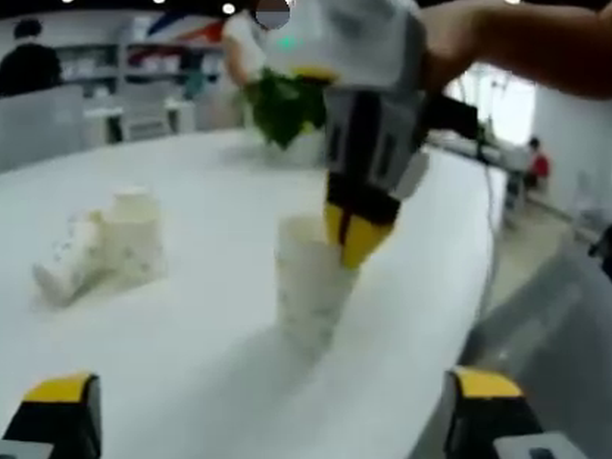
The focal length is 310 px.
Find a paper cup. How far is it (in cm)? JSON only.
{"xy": [312, 280], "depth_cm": 22.9}
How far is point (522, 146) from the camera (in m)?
3.363
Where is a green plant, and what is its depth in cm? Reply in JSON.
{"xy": [286, 103], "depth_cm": 71.8}
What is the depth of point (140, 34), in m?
4.176
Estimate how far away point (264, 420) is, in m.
0.210
